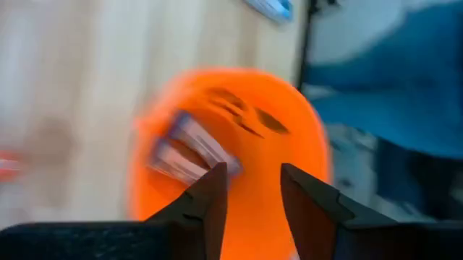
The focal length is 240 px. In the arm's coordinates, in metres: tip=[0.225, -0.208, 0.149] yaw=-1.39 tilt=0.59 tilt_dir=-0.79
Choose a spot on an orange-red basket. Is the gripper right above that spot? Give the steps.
Orange-red basket: pixel (239, 137)
Where the gripper would land: (177, 148)
Error right in the image ≈ 0.068 m
Error up in the image ≈ 0.009 m
Image right, in the arm's axes = (cos(yaw), sin(yaw)) = (cos(-1.39), sin(-1.39)) = (0.180, -0.984)
Image up, in the arm's axes = (-sin(yaw), cos(yaw)) = (0.984, 0.180)
Move = error right × image right + error up × image up = 0.068 × (0.180, -0.984) + 0.009 × (0.984, 0.180) = (0.021, -0.065) m
New position = tip + move = (0.225, -0.208) + (0.021, -0.065) = (0.246, -0.273) m
Length of the move = √(0.021² + (-0.065)²) = 0.068 m
Lined up (within 0.02 m)? 0.068 ≥ 0.02, so no
